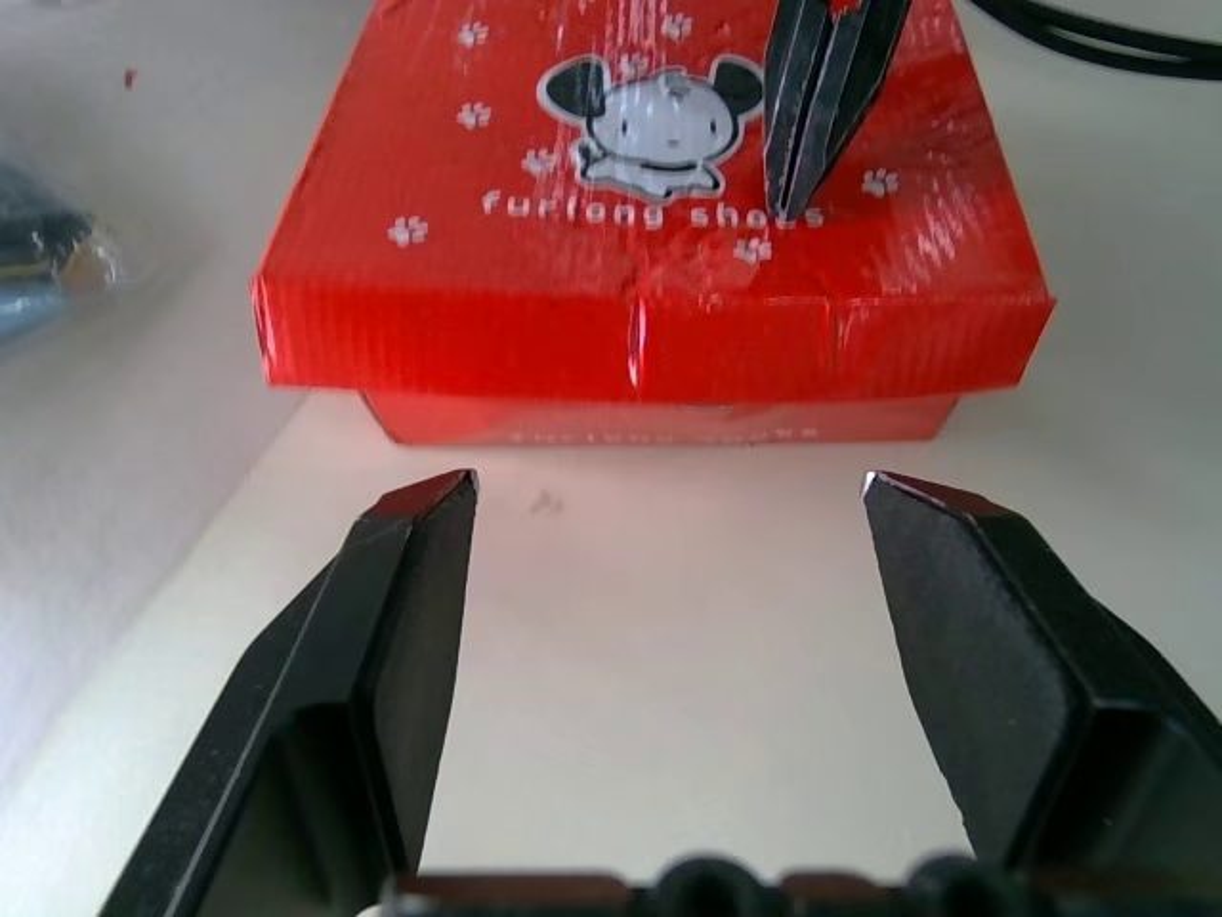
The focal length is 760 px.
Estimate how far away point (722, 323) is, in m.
0.189
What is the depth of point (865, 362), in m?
0.196
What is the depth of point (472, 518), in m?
0.102
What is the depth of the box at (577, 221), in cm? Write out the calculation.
Actual size ≈ 19.8 cm
Endpoints: (281, 221), (1024, 221)
Size in the image = 1024 − 281 = 743 px
Depth = focal length × actual size ÷ size in the image = 760 × 19.8 ÷ 743 = 20.3 cm
